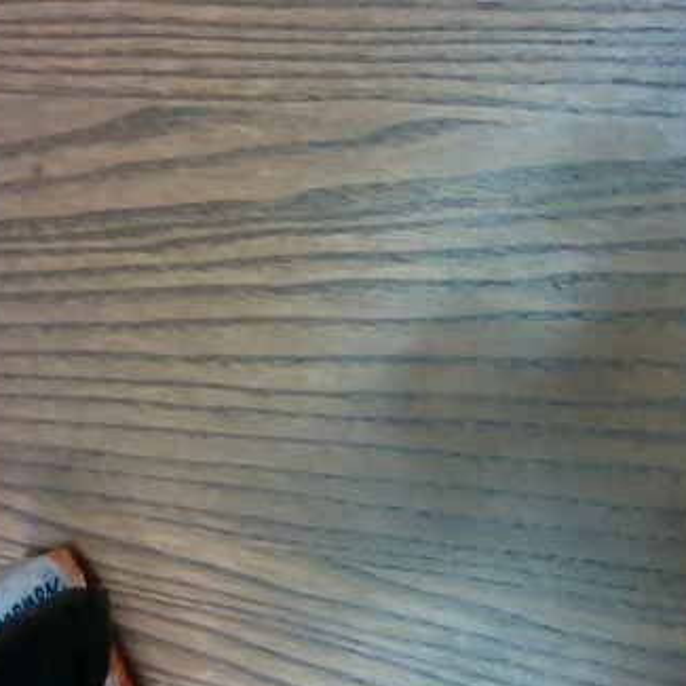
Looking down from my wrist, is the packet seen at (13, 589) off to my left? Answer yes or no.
yes
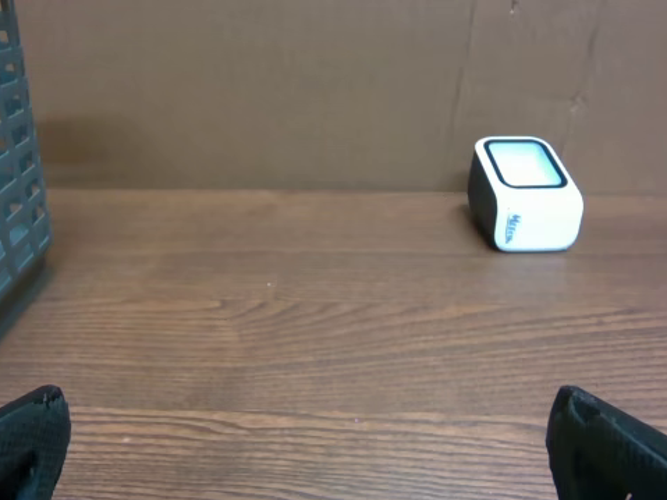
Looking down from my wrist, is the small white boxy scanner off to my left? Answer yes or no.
no
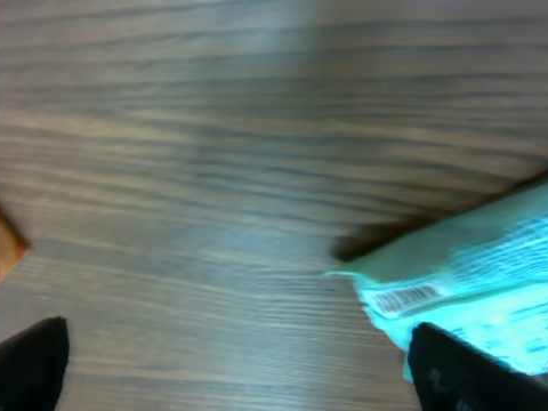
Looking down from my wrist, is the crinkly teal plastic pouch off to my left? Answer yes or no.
no
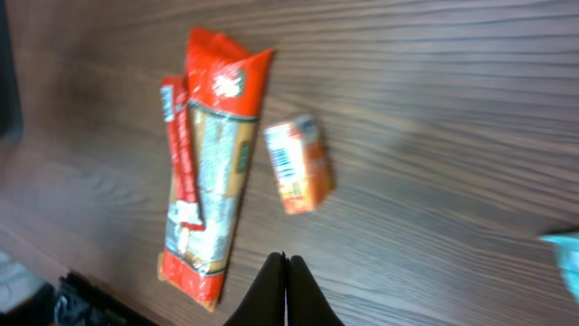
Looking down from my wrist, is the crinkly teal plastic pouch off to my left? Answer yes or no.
no
